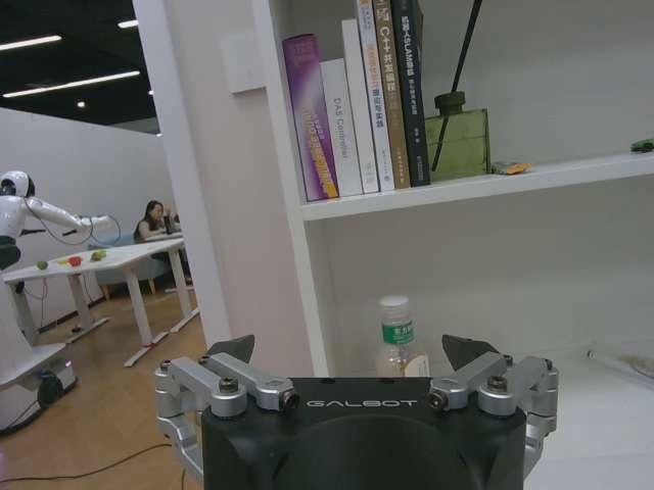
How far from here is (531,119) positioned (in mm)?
663

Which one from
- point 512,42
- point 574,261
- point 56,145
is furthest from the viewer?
point 56,145

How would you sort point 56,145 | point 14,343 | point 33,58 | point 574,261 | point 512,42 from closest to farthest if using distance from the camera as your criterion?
point 512,42 < point 574,261 < point 14,343 < point 56,145 < point 33,58

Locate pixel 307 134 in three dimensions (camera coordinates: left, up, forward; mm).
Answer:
(28, 149, 516)

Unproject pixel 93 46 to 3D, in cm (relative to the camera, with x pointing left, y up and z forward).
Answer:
(322.1, 279.7, 545.4)

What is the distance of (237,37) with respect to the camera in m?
0.672

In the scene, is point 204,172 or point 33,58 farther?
point 33,58

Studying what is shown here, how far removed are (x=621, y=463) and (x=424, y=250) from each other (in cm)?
39.4

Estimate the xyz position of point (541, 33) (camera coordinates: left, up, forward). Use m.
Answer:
(-0.339, 0.347, 0.636)

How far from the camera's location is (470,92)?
0.661 meters

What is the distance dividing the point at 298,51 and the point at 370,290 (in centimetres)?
41.8

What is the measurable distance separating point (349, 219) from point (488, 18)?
0.392m

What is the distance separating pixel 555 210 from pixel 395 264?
11.35 inches

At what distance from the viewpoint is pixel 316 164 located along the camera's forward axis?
52.4cm

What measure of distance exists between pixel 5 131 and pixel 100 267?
191.8 centimetres

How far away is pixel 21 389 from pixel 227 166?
2.347m

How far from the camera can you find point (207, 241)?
0.743 m

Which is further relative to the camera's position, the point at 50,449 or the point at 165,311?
the point at 165,311

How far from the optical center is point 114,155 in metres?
4.916

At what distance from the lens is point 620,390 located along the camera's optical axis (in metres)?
0.597

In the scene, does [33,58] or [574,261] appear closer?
[574,261]

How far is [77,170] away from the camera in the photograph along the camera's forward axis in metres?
4.342

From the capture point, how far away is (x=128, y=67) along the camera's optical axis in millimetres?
5524
